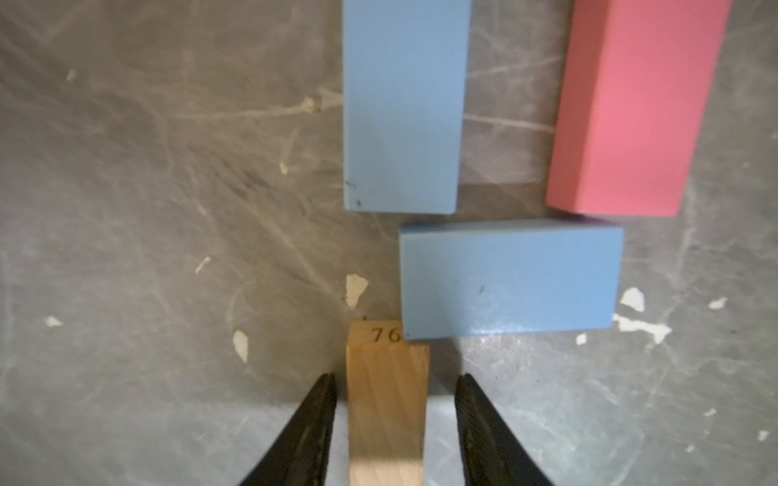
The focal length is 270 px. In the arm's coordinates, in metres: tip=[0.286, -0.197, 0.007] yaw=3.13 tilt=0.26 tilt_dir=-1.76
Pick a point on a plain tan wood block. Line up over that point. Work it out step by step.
Plain tan wood block: pixel (386, 416)
Spot straight below the gripper: (391, 389)
Gap right in the image ~ -0.002 m
Gap up in the image ~ 0.000 m
Image right, in the arm's axes = (cos(yaw), sin(yaw)) = (cos(3.13), sin(3.13)) = (-1.000, 0.012)
Image up, in the arm's axes = (-sin(yaw), cos(yaw)) = (-0.012, -1.000)
Move = gap right * image right + gap up * image up = -0.002 * (-1.000, 0.012) + 0.000 * (-0.012, -1.000) = (0.002, 0.000) m
Target = tip + move = (0.286, -0.197) + (0.002, 0.000) = (0.288, -0.197) m
Length of the move = sqrt(0.002**2 + 0.000**2) = 0.002 m
Already lined up (within 0.02 m)? 0.002 < 0.02, so yes
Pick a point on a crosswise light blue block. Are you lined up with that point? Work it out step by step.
Crosswise light blue block: pixel (509, 279)
Spot straight below the gripper: (391, 389)
Gap right in the image ~ 0.033 m
Gap up in the image ~ 0.042 m
Image right, in the arm's axes = (cos(yaw), sin(yaw)) = (cos(3.13), sin(3.13)) = (-1.000, 0.012)
Image up, in the arm's axes = (-sin(yaw), cos(yaw)) = (-0.012, -1.000)
Move = gap right * image right + gap up * image up = 0.033 * (-1.000, 0.012) + 0.042 * (-0.012, -1.000) = (-0.034, -0.042) m
Target = tip + move = (0.286, -0.197) + (-0.034, -0.042) = (0.252, -0.239) m
Length of the move = sqrt((-0.034)**2 + (-0.042)**2) = 0.054 m
Lined up (within 0.02 m)? 0.054 >= 0.02, so no
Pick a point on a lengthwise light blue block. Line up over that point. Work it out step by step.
Lengthwise light blue block: pixel (401, 105)
Spot straight below the gripper: (391, 389)
Gap right in the image ~ 0.002 m
Gap up in the image ~ 0.084 m
Image right, in the arm's axes = (cos(yaw), sin(yaw)) = (cos(3.13), sin(3.13)) = (-1.000, 0.012)
Image up, in the arm's axes = (-sin(yaw), cos(yaw)) = (-0.012, -1.000)
Move = gap right * image right + gap up * image up = 0.002 * (-1.000, 0.012) + 0.084 * (-0.012, -1.000) = (-0.003, -0.084) m
Target = tip + move = (0.286, -0.197) + (-0.003, -0.084) = (0.283, -0.281) m
Length of the move = sqrt((-0.003)**2 + (-0.084)**2) = 0.084 m
Already lined up (within 0.02 m)? 0.084 >= 0.02, so no
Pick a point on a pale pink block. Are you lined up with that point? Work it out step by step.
Pale pink block: pixel (631, 105)
Spot straight below the gripper: (391, 389)
Gap right in the image ~ 0.058 m
Gap up in the image ~ 0.084 m
Image right, in the arm's axes = (cos(yaw), sin(yaw)) = (cos(3.13), sin(3.13)) = (-1.000, 0.012)
Image up, in the arm's axes = (-sin(yaw), cos(yaw)) = (-0.012, -1.000)
Move = gap right * image right + gap up * image up = 0.058 * (-1.000, 0.012) + 0.084 * (-0.012, -1.000) = (-0.059, -0.083) m
Target = tip + move = (0.286, -0.197) + (-0.059, -0.083) = (0.227, -0.280) m
Length of the move = sqrt((-0.059)**2 + (-0.083)**2) = 0.102 m
Lined up (within 0.02 m)? 0.102 >= 0.02, so no
